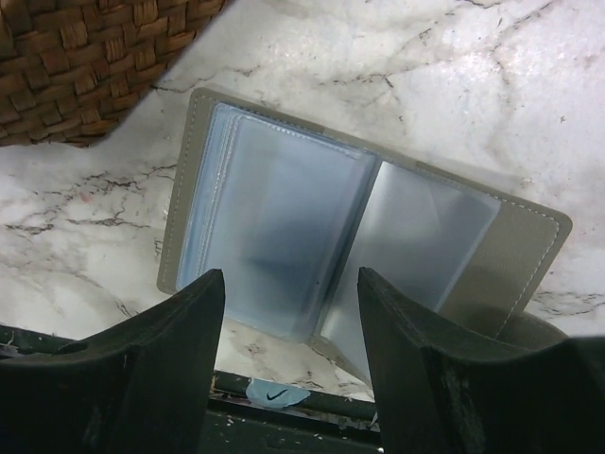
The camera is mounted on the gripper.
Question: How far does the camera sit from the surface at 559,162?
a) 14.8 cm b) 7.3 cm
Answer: a

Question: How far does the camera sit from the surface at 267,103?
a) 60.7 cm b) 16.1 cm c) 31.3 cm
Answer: b

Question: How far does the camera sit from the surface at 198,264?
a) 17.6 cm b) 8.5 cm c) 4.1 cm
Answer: a

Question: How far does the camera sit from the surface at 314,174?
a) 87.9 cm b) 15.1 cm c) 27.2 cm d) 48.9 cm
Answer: b

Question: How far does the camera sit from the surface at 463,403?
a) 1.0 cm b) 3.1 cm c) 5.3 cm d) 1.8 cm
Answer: c

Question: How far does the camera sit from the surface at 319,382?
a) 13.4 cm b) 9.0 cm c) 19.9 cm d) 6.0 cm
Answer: c

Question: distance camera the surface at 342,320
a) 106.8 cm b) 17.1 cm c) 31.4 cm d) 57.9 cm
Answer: b

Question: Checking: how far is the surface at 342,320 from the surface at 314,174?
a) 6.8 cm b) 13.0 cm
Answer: a

